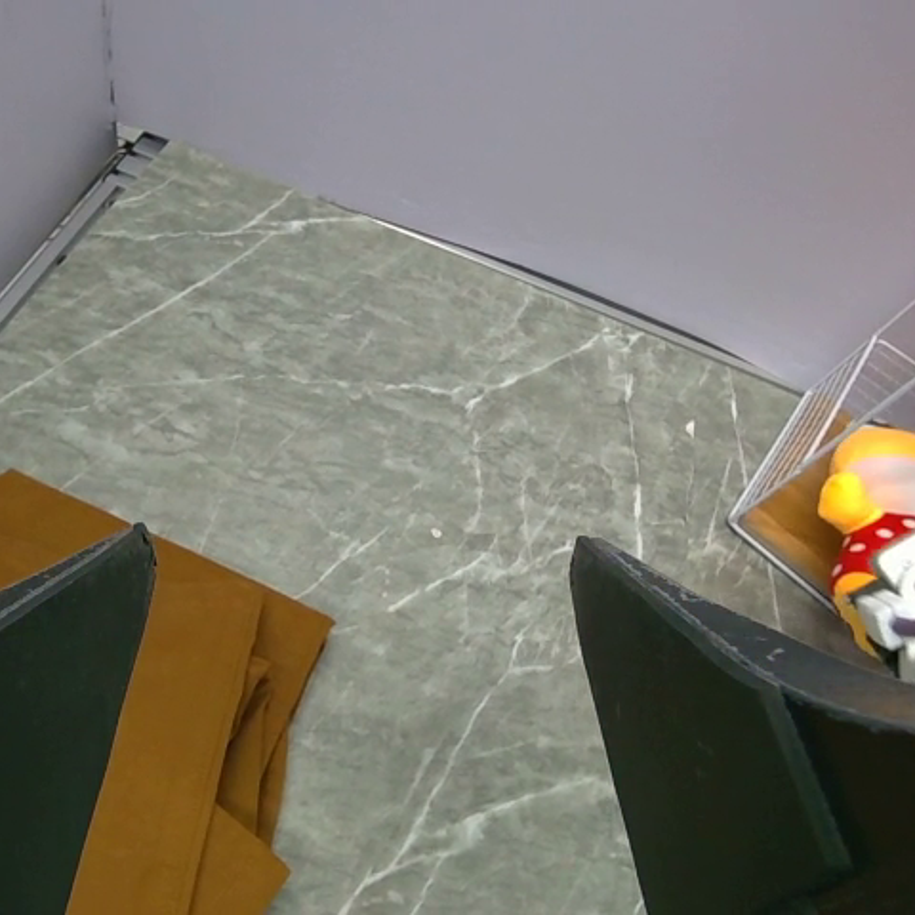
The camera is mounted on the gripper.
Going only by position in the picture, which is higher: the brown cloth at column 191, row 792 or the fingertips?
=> The fingertips.
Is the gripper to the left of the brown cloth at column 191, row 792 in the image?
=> no
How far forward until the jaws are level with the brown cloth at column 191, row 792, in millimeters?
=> Roughly 12 millimeters.
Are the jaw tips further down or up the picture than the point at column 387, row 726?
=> Up.
